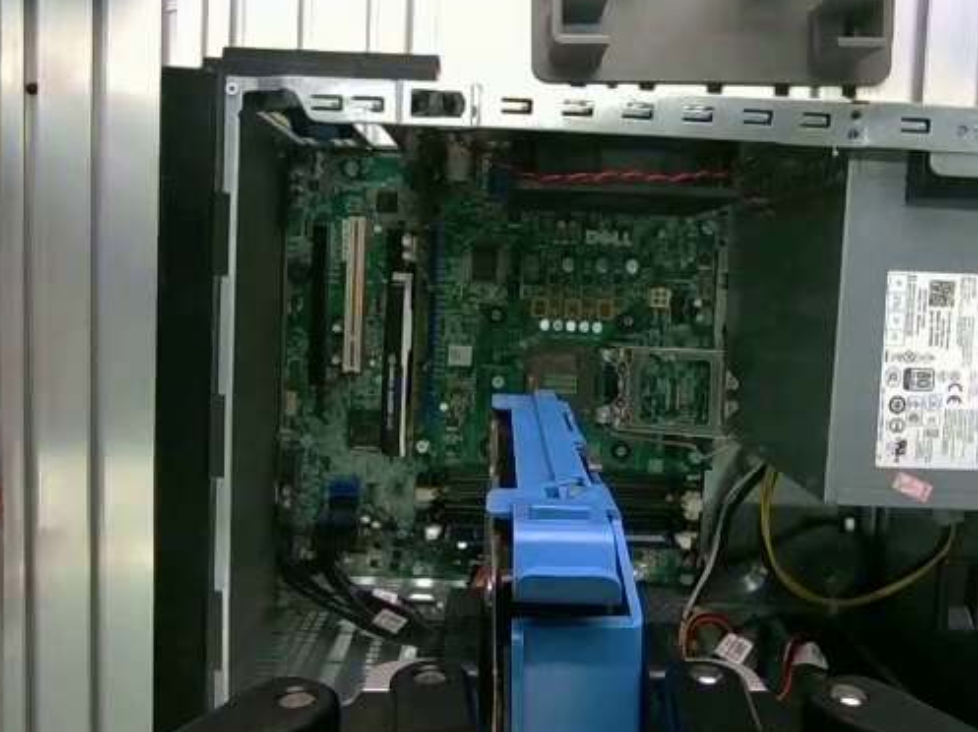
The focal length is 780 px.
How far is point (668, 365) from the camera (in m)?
0.444
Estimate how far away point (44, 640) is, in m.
0.472
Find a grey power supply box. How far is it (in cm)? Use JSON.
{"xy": [912, 337], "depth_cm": 30.5}
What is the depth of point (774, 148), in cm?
30.2
